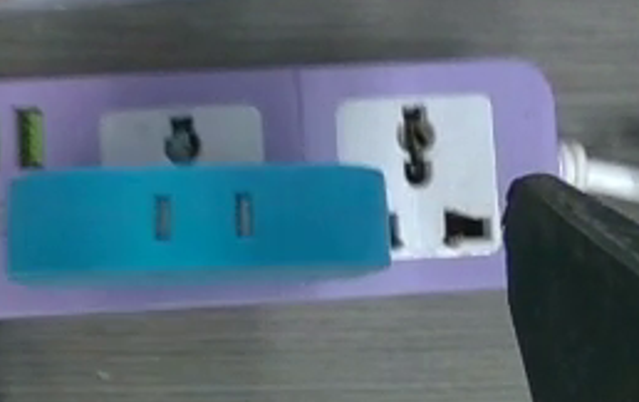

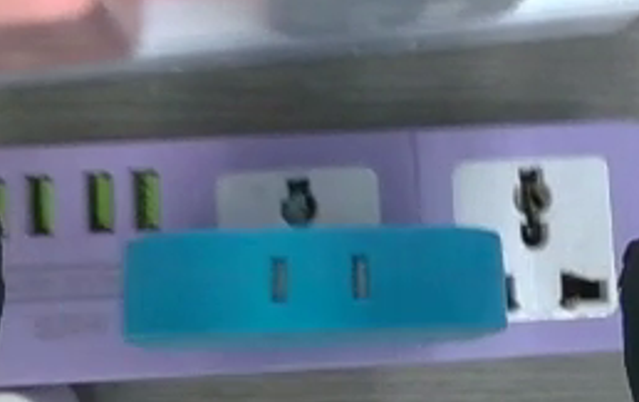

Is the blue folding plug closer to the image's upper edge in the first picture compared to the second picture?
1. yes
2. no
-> 1.
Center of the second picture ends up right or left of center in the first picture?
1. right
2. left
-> 2.
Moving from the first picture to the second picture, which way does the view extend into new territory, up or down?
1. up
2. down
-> 1.
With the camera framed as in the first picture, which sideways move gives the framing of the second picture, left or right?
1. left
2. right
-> 1.
